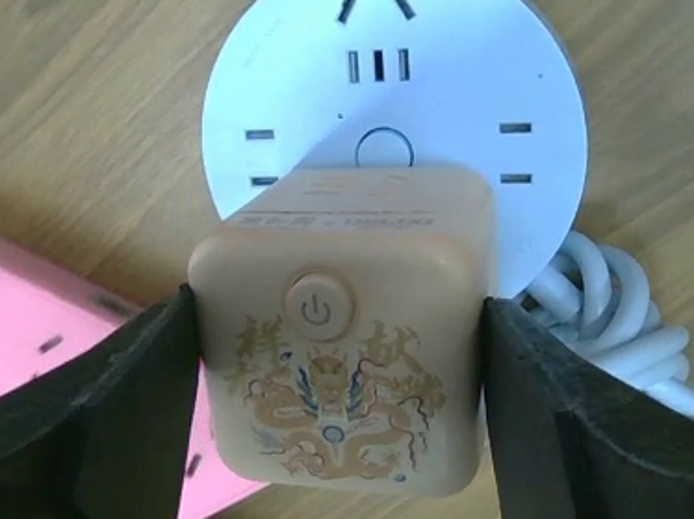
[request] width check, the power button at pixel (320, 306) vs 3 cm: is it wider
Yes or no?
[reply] No
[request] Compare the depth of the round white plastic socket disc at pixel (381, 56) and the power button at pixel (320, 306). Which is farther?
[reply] round white plastic socket disc
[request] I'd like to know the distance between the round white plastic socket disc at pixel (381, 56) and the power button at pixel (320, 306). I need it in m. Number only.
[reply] 0.08
